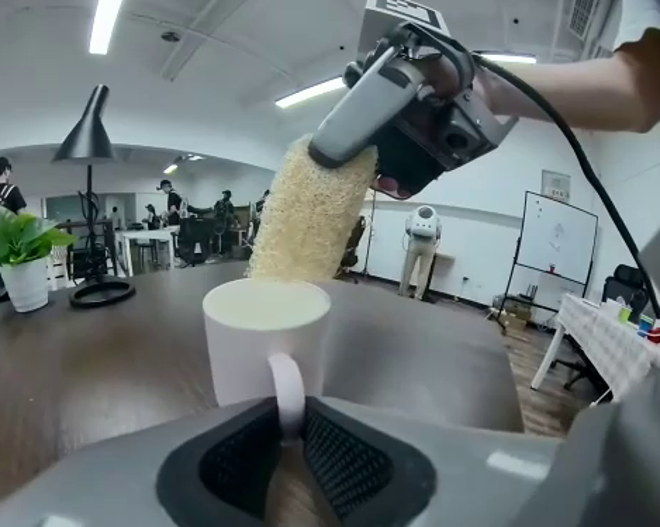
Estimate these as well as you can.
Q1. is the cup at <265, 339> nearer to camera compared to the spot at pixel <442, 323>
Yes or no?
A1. yes

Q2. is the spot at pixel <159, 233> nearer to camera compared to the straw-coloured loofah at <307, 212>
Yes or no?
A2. no

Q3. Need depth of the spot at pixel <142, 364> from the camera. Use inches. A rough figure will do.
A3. The spot at pixel <142, 364> sits about 6 inches away.

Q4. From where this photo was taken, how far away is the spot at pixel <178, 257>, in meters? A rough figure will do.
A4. Around 2.81 meters.

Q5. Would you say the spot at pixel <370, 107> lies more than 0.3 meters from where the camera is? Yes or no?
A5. no

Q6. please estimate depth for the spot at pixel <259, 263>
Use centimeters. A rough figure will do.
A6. I'd say 13 centimeters.

